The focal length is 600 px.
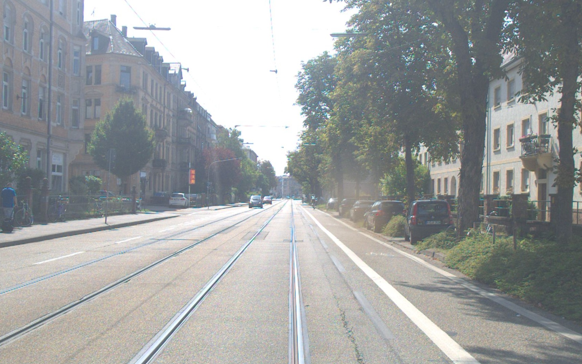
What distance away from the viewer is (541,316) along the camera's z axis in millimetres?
8380

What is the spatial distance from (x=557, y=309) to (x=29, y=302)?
765cm

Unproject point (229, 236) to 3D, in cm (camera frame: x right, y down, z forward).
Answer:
(-227, 192, 2213)

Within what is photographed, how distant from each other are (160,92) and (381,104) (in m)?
55.8

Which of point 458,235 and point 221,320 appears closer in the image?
point 221,320

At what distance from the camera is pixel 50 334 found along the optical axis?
663 centimetres

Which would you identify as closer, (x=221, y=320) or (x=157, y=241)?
(x=221, y=320)

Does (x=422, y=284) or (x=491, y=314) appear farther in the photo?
(x=422, y=284)

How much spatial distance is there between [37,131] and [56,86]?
4.32 metres

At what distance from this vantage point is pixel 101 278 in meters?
10.9

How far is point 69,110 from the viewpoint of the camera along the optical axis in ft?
148

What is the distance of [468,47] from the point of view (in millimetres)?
15599

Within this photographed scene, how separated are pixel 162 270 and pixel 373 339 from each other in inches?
256

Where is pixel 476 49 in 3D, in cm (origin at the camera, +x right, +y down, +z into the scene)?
(485, -330, 1564)

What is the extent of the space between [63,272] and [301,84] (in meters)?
47.1

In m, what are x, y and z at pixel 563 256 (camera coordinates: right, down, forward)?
(4.46, 1.16, 9.74)

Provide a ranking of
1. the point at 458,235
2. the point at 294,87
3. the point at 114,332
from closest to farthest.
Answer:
the point at 114,332
the point at 458,235
the point at 294,87

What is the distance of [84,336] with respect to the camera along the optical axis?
6.50 m

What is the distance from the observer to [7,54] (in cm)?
3547

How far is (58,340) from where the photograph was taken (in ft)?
20.8

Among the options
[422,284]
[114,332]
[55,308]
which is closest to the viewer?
[114,332]

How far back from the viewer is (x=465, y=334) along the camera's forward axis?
22.8ft

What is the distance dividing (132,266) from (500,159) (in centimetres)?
3595
